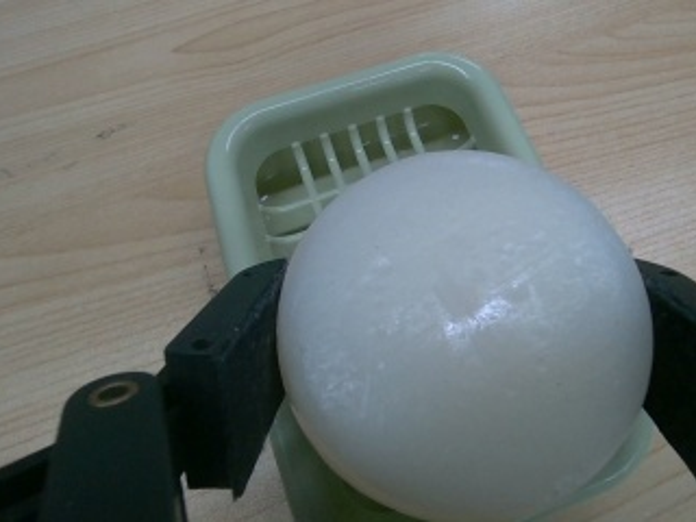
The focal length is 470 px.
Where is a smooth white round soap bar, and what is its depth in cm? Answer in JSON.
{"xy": [464, 333], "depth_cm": 6.7}
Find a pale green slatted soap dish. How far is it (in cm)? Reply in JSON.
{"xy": [307, 140], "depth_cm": 13.9}
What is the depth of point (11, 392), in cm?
13.7
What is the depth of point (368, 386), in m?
0.068
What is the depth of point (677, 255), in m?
0.151
